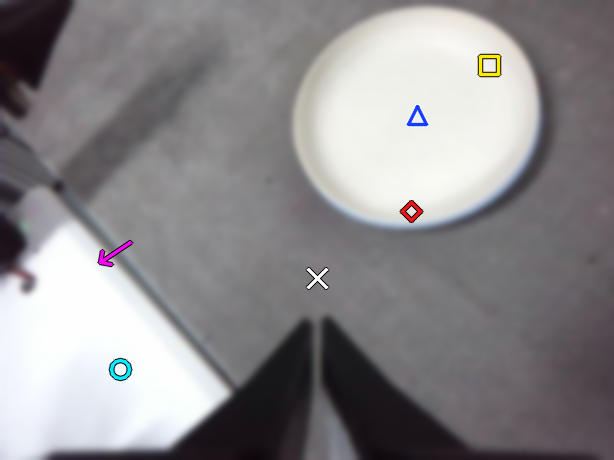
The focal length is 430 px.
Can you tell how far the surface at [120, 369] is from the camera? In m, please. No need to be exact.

Around 0.39 metres.

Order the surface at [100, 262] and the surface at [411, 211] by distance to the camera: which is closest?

The surface at [411, 211].

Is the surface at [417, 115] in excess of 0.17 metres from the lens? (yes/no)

Yes.

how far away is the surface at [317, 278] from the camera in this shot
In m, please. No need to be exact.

Around 0.37 metres.

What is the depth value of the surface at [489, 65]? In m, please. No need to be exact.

Around 0.38 metres.

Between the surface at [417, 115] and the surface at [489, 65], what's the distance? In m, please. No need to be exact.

Around 0.07 metres.

